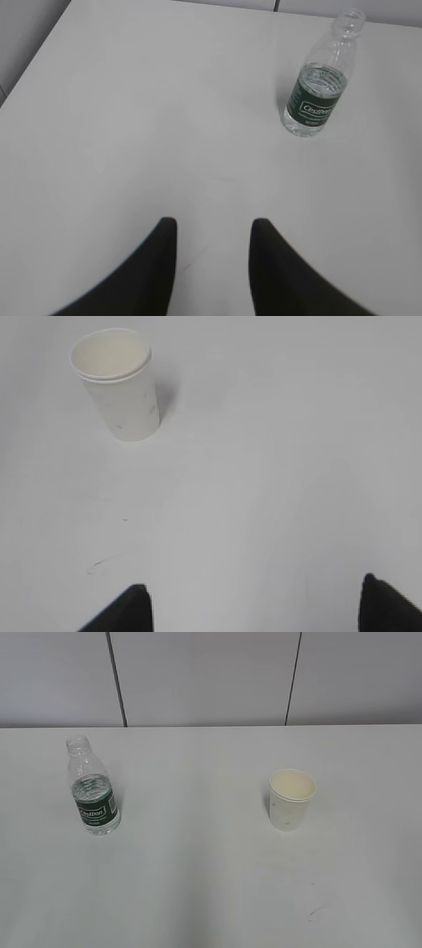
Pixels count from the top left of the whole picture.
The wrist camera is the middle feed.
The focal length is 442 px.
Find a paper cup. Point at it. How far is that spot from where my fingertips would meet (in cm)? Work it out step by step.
Where the fingertips would meet: at (255, 609), depth ≈ 12.1 cm
Paper cup: at (119, 384), depth ≈ 39.3 cm
Ahead = object depth - fingertip depth = 39.3 - 12.1 = 27.2 cm
Right of the fingertips ≈ -12.2 cm
Down from the fingertips ≈ -14.2 cm
Total distance = √(ahead² + right² + down²) = √(27.2² + (-12.2)² + (-14.2)²) = 33.0 cm
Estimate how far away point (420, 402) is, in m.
0.484
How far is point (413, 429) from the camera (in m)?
0.461
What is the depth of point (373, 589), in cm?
11.1
